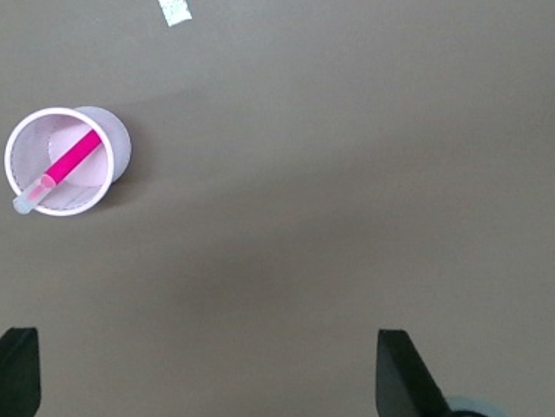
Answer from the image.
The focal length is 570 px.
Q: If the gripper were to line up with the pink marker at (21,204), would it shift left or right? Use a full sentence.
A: In this image, the pink marker at (21,204) sits on the gripper's left.
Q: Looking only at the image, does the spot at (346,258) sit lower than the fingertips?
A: No.
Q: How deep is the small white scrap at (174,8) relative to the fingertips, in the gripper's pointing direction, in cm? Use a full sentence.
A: The fingertips would draw level with the small white scrap at (174,8) after a forward move of 40 cm.
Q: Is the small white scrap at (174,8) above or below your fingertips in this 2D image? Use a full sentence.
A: In the 2D image, the small white scrap at (174,8) is above the fingertips.
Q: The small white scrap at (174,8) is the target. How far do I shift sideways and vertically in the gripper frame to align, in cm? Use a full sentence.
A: The gripper should go 6 cm to the left and 14 cm up.
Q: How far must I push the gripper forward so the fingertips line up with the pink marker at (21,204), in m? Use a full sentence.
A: The remaining forward travel before the fingers are even with the pink marker at (21,204) is 0.29 m.
